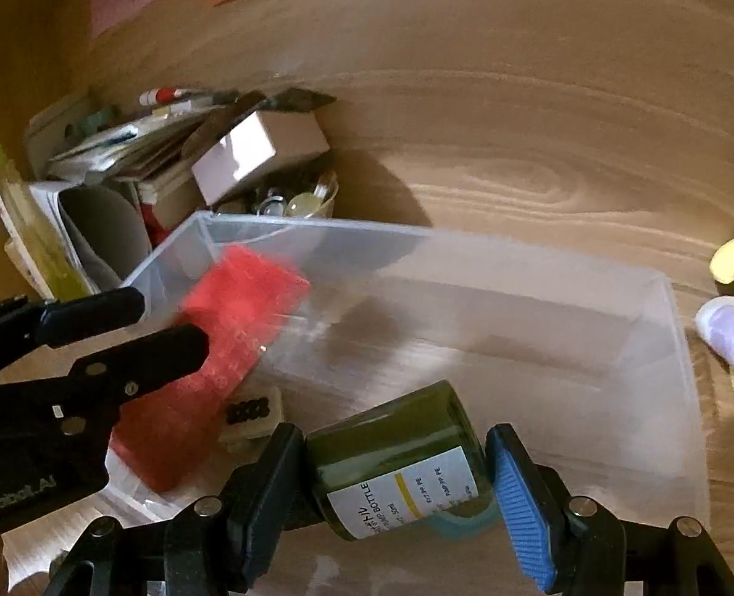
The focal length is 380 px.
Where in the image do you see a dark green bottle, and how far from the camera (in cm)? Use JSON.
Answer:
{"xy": [400, 454], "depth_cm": 9.9}

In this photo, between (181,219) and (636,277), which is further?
(181,219)

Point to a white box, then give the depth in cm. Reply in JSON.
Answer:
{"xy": [257, 154], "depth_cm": 22.0}

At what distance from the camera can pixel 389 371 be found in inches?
8.12

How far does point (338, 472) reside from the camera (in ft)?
0.327

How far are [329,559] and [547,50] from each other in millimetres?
290

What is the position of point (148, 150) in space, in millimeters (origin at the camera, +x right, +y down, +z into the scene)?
(-147, -102, 213)

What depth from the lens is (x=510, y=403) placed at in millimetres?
179

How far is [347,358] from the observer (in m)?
0.217

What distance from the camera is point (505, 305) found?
17.6 centimetres

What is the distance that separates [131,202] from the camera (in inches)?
9.32

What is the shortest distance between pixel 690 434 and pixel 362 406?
0.153m

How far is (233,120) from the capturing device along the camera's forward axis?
220mm

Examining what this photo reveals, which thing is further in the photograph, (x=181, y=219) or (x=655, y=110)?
(x=181, y=219)

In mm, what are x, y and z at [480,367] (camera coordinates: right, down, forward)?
(62, 37, 199)

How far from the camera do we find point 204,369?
162mm

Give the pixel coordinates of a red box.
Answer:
(231, 322)

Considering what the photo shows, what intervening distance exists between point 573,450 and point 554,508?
0.110 metres

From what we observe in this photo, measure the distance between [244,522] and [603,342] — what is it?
177mm

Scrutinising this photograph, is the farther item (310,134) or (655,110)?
(310,134)

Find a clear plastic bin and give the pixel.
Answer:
[678,359]
